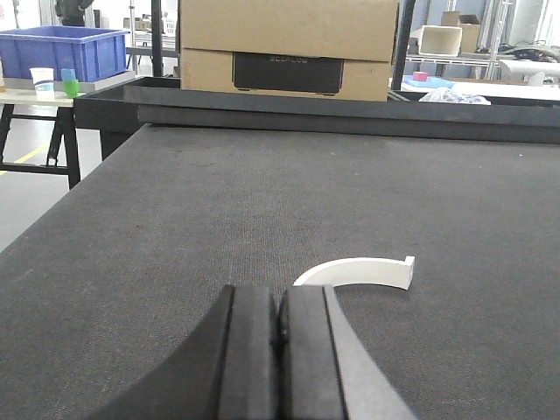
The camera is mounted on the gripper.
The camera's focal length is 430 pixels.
Relative to the camera, is the spot at column 413, row 320 farther off than the spot at column 190, row 376? Return JSON.
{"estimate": true}

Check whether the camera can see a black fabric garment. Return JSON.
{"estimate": false}

Going by depth from the camera, is the spot at column 461, row 329 the nearer one relative to the spot at column 387, row 255? Return JSON.
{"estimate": true}

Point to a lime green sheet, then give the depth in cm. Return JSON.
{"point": null, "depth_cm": null}

